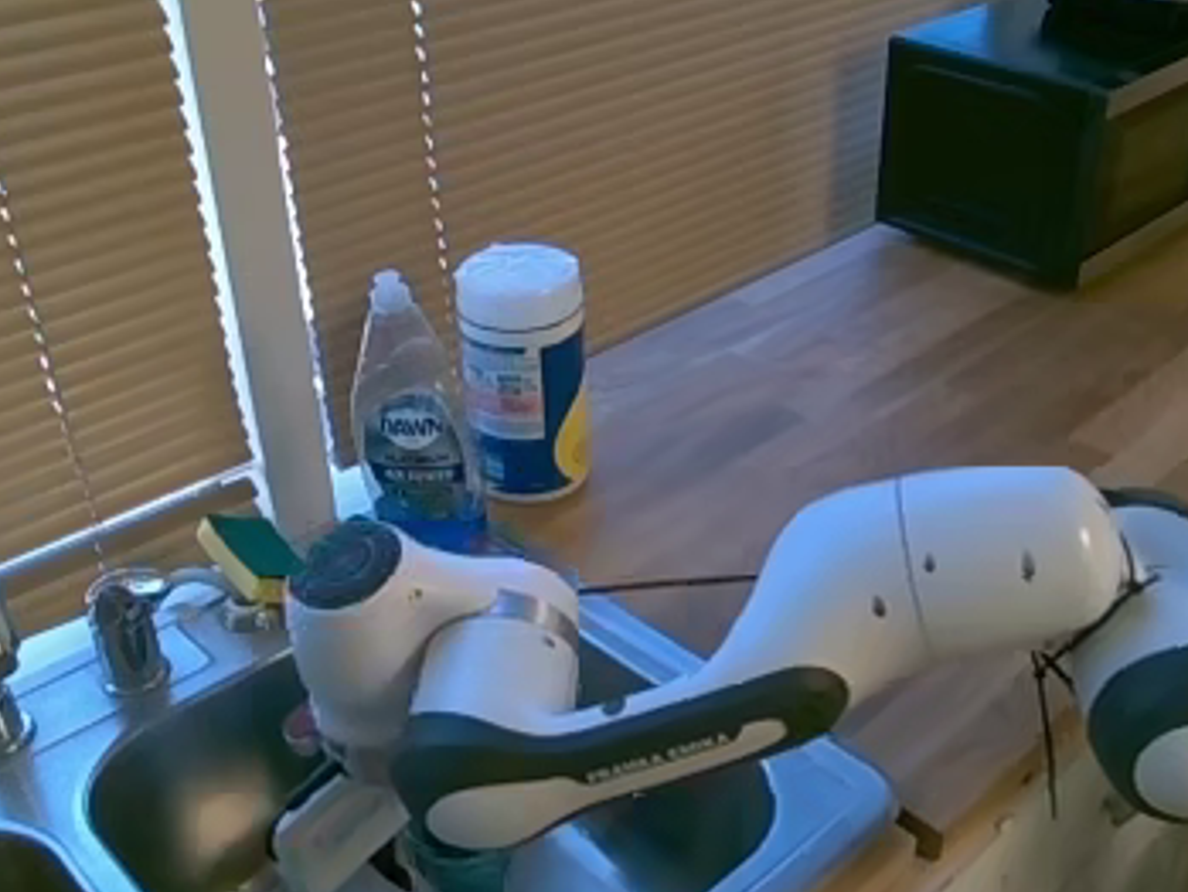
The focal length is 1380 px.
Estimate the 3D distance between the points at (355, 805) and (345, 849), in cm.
3.5
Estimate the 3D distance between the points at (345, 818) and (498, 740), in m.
0.225
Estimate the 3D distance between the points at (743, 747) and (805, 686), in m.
0.052
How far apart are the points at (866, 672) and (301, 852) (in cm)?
39.4
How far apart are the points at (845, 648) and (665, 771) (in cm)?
12.0
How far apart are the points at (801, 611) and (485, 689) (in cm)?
18.3
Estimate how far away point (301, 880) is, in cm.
90.1
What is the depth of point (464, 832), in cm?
76.0
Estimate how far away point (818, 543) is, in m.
0.753
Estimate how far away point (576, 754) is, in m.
0.739
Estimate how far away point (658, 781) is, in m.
0.758
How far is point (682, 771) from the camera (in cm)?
75.5
